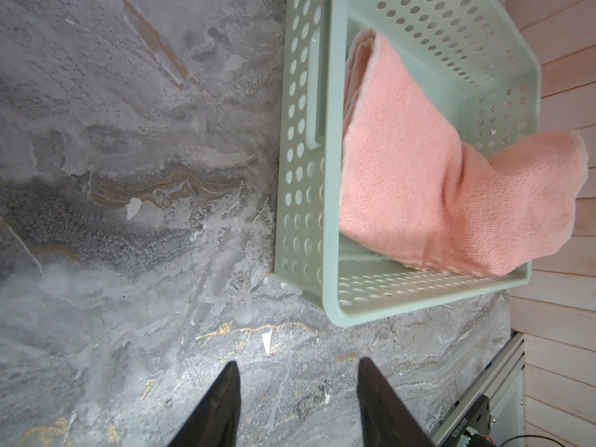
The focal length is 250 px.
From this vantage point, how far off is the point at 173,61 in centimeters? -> 16.1
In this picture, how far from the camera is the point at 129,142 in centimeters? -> 14.9
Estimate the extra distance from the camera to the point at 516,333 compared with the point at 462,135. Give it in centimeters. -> 19.7
